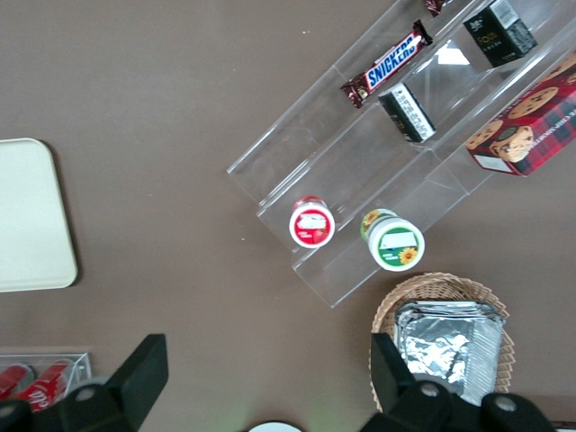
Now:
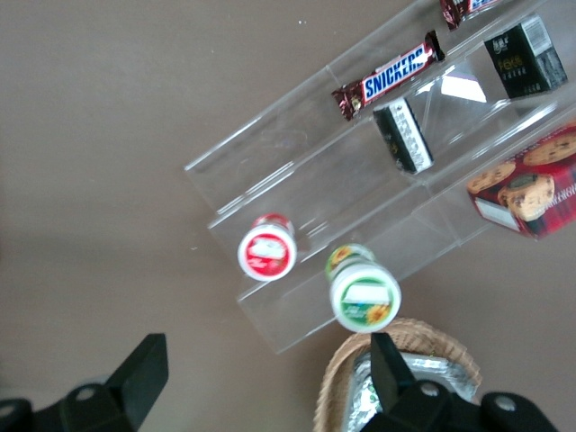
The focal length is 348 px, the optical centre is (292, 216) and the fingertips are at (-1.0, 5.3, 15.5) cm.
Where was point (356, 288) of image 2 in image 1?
[388, 237]
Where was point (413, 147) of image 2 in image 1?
[416, 120]
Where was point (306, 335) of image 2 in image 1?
[353, 288]
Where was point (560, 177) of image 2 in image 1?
[535, 124]
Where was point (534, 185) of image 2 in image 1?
[515, 133]
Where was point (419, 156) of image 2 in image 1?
[423, 127]
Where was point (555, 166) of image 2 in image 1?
[531, 116]
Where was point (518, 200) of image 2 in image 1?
[505, 147]
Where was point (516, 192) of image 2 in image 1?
[503, 141]
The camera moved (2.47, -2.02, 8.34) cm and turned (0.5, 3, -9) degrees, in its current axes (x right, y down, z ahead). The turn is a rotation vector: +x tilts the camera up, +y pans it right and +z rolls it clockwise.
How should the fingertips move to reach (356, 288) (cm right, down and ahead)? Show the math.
Same point in image 1: (388, 237)
Lens distortion: small
Without the rotation = (388, 237) rotated by (-0.5, -3, 9) degrees = (364, 253)
Parallax in y = 253 - 288 = -35 px
Pixels from centre = 253 - 216 = 37 px
Depth = (focal length × move down - pixels from centre × move ahead) / parallax = (348 × (-2.02) - 37 × 8.34) / (-35) = (-702.96 - 308.58) / (-35) = -1011.54 / (-35) = 28.9 cm
Right of the camera = (x - centre x) × depth / focal length = (356 - 292) × 28.9 / 348 = 5.3 cm
Down from the camera = (y - centre y) × depth / focal length = (288 - 216) × 28.9 / 348 = 6.0 cm
Offset = (right, down, depth) - fingertips = (5.3, 6.0, 28.9) - (-1.0, 5.3, 15.5) = (6.3, 0.7, 13.4) cm
Between the fingers? no
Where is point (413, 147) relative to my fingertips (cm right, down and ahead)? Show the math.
Same point in image 1: (416, 120)
Lens distortion: small
Without the rotation = (416, 120) rotated by (-0.5, -3, 9) degrees = (409, 144)
Parallax in x = 409 - 413 = -4 px, too small to triangulate
Depth by eye ≈ 35.3 cm
Right of the camera ≈ 12.4 cm
Down from the camera ≈ -7.1 cm
Offset = (right, down, depth) - fingertips = (12.4, -7.1, 35.3) - (-1.0, 5.3, 15.5) = (13.4, -12.4, 19.8) cm
Between the fingers? no
